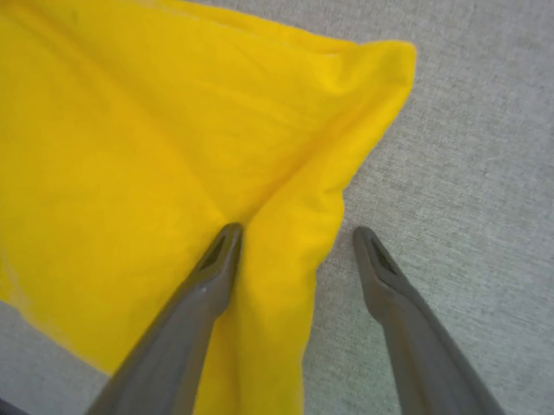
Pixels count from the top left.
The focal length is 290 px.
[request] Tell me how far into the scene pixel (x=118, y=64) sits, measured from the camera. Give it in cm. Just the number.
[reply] 10.5
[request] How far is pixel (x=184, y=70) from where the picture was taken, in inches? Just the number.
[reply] 4.0
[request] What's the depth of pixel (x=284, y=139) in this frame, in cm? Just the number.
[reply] 10.1
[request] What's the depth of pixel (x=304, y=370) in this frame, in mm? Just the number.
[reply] 103
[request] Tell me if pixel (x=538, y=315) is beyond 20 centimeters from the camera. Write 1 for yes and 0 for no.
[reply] 0
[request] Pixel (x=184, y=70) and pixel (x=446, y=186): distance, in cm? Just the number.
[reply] 10.1
